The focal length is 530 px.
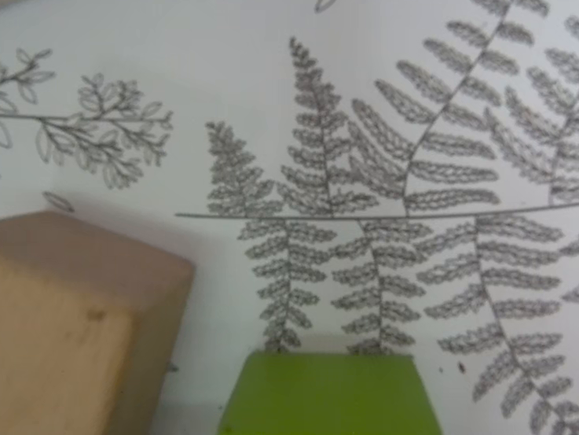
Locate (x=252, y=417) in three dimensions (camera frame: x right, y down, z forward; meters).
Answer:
(-0.005, 0.026, 0.074)

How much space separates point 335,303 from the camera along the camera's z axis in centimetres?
9.5

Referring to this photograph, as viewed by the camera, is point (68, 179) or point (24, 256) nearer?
point (24, 256)

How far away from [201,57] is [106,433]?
0.058 metres

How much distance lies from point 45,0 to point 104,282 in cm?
5.1

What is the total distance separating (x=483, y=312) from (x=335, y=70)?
0.158ft

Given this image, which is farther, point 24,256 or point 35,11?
point 35,11

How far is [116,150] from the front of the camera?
9.6 centimetres

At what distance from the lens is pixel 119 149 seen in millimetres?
96

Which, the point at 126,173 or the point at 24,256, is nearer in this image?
the point at 24,256

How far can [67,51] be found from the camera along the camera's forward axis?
95 mm

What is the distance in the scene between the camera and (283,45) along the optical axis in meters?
0.092

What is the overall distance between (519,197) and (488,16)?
0.030 metres

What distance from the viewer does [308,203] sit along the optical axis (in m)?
0.094

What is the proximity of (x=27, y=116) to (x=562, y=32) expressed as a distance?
9.4 cm

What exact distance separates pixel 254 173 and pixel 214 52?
2.1cm

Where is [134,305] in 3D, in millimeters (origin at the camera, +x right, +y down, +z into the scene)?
(-20, 11, 70)

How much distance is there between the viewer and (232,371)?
99mm

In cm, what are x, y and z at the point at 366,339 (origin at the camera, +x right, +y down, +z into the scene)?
(1.4, 2.1, 9.6)

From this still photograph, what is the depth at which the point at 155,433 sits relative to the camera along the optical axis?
0.101 metres

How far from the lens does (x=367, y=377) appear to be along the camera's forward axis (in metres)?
0.086
